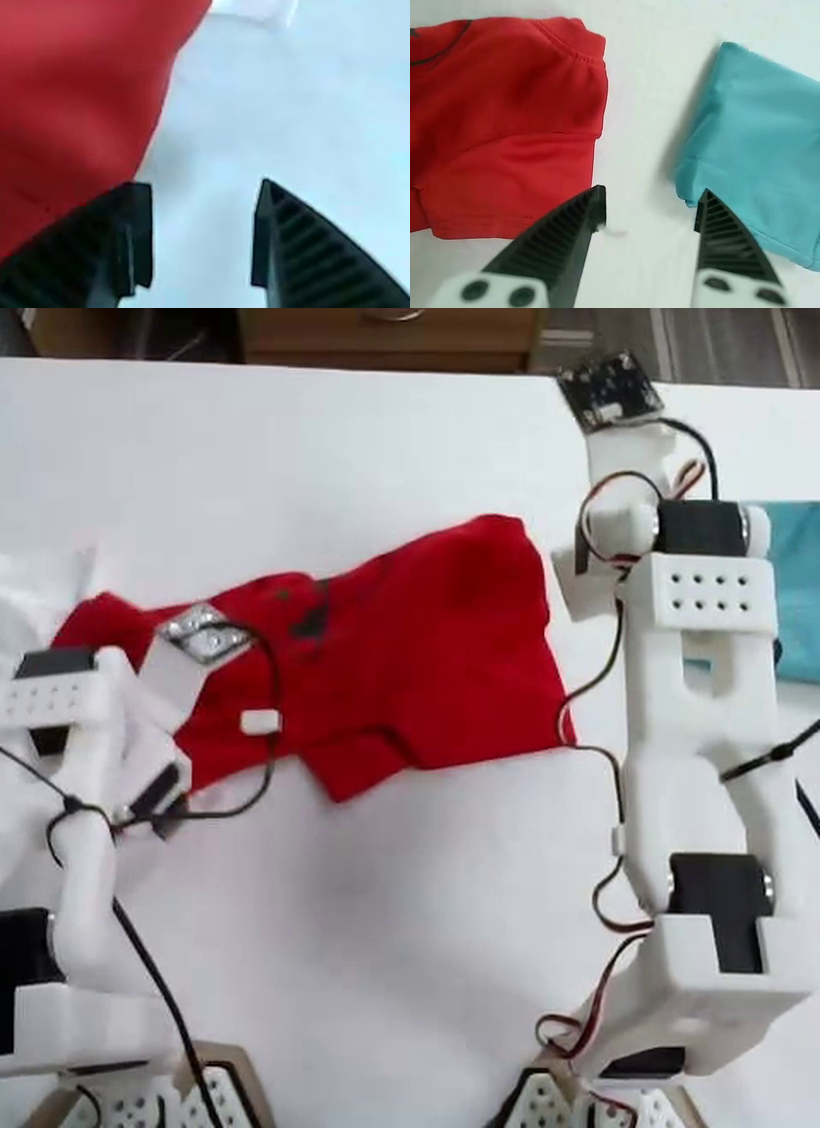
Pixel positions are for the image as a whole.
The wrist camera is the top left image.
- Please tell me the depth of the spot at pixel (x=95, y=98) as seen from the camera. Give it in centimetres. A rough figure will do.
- 13 centimetres
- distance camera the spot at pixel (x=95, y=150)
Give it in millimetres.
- 136 millimetres
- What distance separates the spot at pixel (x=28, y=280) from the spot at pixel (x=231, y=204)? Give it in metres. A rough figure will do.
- 0.05 metres
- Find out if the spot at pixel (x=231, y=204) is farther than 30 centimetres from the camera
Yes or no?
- No
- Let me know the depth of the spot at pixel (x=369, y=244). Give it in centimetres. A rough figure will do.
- 15 centimetres
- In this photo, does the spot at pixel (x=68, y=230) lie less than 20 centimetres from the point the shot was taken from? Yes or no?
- Yes
